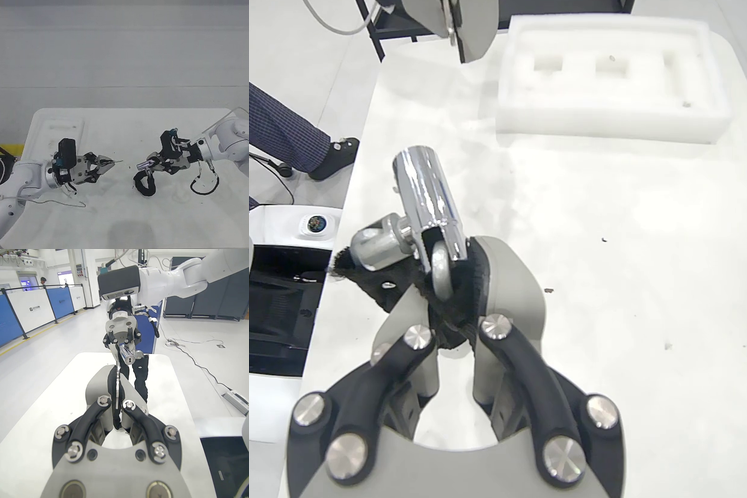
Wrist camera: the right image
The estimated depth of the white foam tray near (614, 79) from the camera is 38 centimeters.
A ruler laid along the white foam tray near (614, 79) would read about 31 centimeters.
